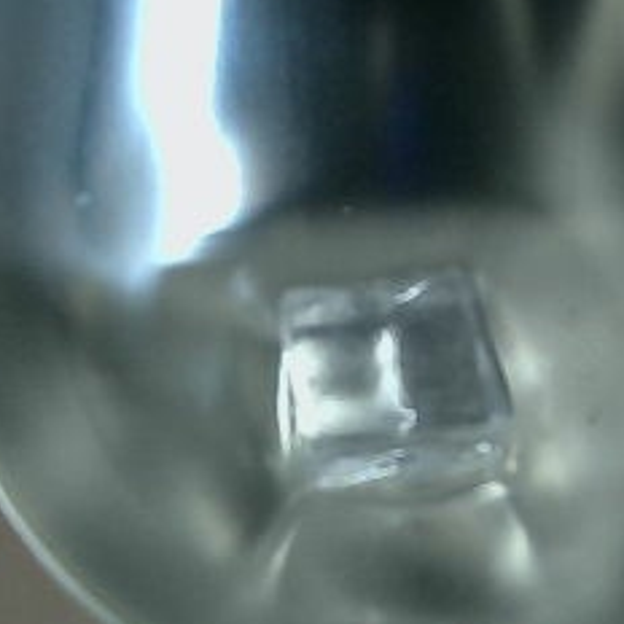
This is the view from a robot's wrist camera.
The true width of the ice near (394, 399) is 26 millimetres.
